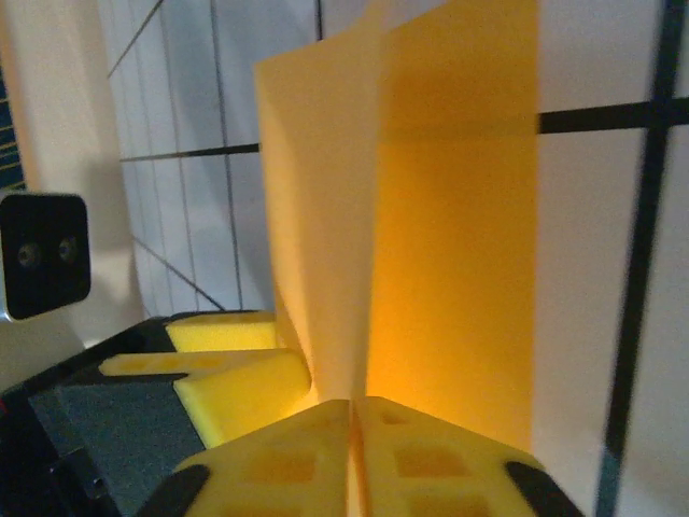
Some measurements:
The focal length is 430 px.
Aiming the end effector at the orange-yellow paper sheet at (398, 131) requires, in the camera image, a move up.
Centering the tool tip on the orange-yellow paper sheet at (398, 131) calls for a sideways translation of 13 mm to the right.
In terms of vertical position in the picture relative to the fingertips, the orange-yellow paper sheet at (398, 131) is further up.
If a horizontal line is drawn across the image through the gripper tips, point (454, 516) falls below it.
